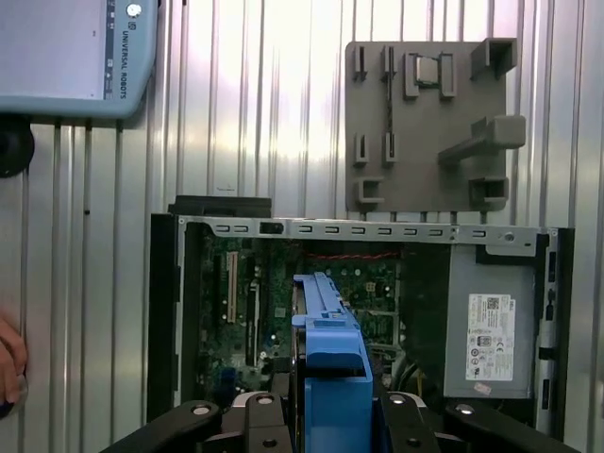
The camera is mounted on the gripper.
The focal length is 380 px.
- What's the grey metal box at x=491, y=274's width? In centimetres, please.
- 8.0 cm
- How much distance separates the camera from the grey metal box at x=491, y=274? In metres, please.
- 0.331 m
